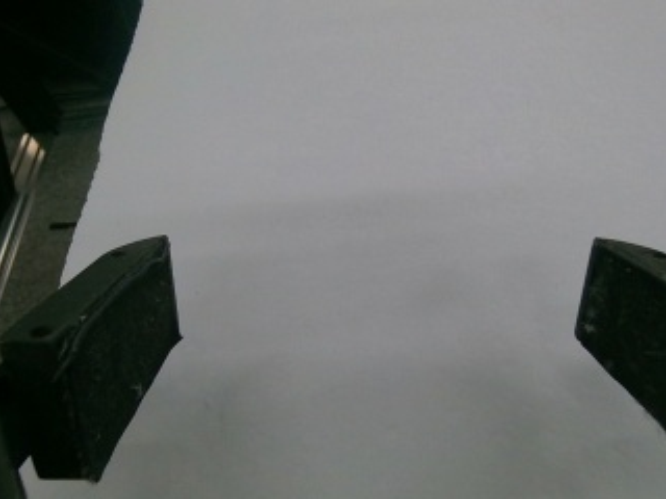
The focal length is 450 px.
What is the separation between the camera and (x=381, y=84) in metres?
0.221

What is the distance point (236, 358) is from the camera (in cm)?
14.6

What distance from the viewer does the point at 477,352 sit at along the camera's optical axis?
141 mm

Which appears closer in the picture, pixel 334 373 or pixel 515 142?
pixel 334 373

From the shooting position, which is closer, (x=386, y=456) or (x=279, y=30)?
(x=386, y=456)

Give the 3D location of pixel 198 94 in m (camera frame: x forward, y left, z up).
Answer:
(0.227, 0.068, 0.078)

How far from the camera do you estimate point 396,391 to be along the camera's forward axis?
0.135 meters

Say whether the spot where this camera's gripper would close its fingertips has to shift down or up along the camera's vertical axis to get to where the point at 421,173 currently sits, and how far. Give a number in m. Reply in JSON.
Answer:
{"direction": "up", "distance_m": 0.039}

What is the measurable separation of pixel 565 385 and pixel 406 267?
0.201 feet

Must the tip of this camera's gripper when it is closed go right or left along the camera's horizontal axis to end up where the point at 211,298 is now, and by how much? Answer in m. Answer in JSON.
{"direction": "left", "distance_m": 0.052}

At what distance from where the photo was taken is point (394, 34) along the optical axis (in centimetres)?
24.4

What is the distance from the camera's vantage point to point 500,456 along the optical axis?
123 millimetres

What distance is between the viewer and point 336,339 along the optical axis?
0.147 meters

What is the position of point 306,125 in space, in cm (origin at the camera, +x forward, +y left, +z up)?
(20.9, 1.2, 5.7)

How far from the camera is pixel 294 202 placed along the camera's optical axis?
0.599 feet

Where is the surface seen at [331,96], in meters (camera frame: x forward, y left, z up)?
(0.219, 0.000, 0.074)

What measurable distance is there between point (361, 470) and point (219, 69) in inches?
8.06

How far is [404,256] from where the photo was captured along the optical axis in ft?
0.538

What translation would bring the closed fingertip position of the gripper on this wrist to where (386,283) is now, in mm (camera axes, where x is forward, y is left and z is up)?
(45, -9, -4)

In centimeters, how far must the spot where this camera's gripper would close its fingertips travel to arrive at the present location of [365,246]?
5.5

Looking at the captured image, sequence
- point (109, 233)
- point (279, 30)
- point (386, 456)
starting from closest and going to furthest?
point (386, 456)
point (109, 233)
point (279, 30)

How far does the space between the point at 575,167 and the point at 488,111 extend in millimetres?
46

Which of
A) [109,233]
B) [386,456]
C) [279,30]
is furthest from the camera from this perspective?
[279,30]

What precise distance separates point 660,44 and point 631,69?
26 millimetres

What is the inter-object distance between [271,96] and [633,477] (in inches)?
8.00

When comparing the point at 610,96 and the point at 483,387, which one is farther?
the point at 610,96

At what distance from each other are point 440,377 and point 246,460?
6.1 cm
